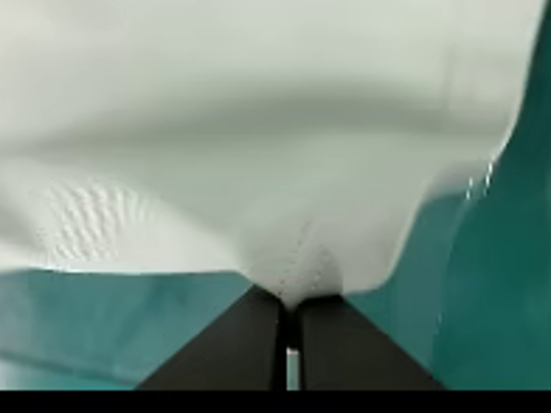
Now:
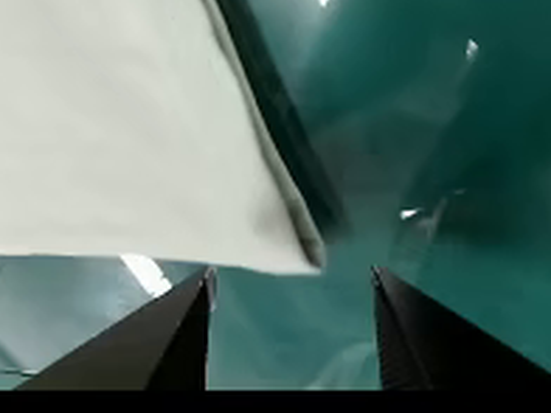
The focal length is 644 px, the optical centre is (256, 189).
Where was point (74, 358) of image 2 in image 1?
on the gripper
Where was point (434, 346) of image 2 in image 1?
on the gripper
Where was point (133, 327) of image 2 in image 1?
on the gripper
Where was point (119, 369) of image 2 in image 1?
on the gripper
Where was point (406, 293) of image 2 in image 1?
on the gripper
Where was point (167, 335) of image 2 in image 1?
on the gripper
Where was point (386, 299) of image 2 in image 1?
on the gripper
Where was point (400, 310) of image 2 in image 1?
on the gripper
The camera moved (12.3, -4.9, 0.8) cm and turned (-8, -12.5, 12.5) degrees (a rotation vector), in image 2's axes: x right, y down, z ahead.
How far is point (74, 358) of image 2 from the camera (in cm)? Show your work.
Same point in image 1: it moves with the camera, so can't triangulate
Depth by eye ≈ 11.2 cm
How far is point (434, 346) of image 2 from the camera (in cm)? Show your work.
Same point in image 1: it moves with the camera, so can't triangulate
Depth by eye ≈ 12.9 cm
